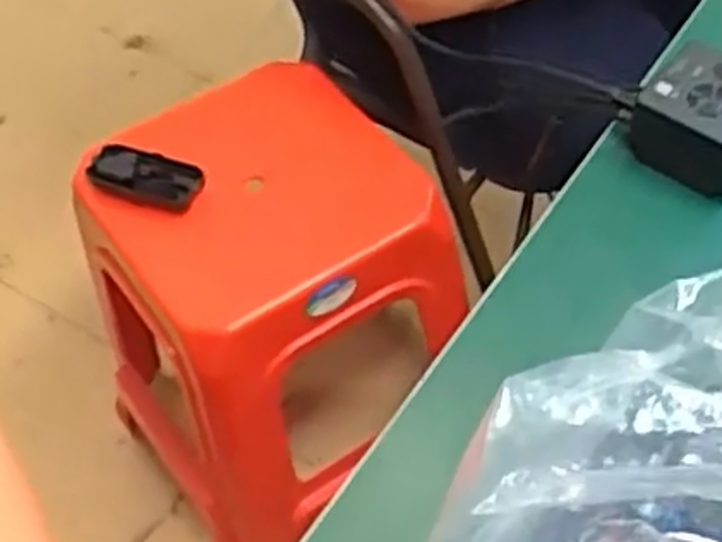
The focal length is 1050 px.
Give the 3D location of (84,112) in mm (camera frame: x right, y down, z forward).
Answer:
(-516, -296, 2062)

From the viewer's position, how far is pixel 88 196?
1070 mm

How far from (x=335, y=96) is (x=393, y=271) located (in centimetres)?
23.3

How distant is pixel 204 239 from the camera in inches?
40.80

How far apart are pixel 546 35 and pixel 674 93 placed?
43.1 cm

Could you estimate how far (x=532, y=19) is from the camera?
107.7 centimetres

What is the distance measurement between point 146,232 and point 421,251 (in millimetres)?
269

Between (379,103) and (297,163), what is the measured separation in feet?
0.820

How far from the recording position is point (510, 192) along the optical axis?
1192 millimetres

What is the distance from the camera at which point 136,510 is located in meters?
1.374

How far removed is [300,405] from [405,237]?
1.738ft

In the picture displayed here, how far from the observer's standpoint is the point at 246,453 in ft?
3.580

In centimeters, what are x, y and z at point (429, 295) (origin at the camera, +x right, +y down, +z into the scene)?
(7.2, 2.6, 108.8)

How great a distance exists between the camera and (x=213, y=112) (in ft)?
3.728

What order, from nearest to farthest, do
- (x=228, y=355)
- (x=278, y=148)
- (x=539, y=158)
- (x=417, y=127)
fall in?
(x=539, y=158) < (x=228, y=355) < (x=278, y=148) < (x=417, y=127)

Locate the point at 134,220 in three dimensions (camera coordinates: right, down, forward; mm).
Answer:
(-219, -48, 1058)

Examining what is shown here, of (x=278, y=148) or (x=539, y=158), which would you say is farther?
(x=278, y=148)

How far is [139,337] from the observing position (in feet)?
4.710

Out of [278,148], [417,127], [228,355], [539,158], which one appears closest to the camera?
[539,158]

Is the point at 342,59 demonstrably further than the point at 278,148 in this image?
Yes

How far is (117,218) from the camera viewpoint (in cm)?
106.3

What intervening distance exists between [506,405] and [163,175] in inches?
26.57
